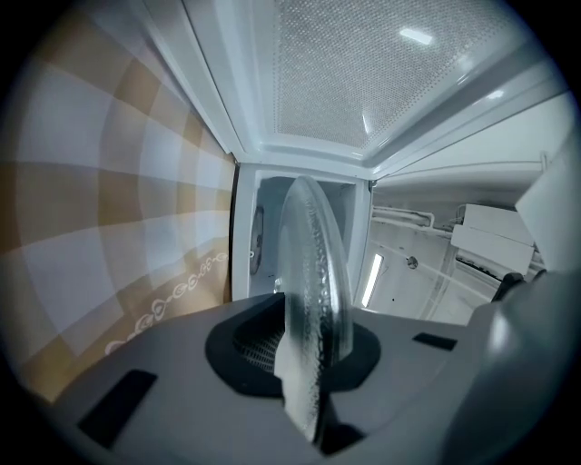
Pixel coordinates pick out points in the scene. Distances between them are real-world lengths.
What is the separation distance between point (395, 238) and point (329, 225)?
144.90 inches

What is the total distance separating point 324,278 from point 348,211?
0.649ft

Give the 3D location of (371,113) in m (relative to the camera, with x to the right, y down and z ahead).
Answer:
(0.071, -0.102, 0.087)

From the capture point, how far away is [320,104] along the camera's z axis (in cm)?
9.1

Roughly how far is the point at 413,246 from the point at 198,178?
345.2 cm

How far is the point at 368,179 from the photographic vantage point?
205 mm

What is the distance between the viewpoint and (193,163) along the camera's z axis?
0.365 ft

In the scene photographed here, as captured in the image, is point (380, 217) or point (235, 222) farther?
point (380, 217)

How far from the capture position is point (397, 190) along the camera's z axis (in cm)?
200.5

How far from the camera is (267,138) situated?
0.14 m

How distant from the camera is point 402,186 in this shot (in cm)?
170.5

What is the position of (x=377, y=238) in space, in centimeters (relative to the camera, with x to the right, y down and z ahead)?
(236.5, 23.5, 337.2)

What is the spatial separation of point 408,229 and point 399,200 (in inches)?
27.25

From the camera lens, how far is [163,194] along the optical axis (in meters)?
0.08

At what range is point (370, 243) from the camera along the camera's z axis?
3507 millimetres

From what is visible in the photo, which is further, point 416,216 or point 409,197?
point 409,197

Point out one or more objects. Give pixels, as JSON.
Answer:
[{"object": "plate", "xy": [313, 263]}]

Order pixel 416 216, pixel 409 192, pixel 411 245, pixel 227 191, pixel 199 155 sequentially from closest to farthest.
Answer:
pixel 199 155, pixel 227 191, pixel 416 216, pixel 409 192, pixel 411 245
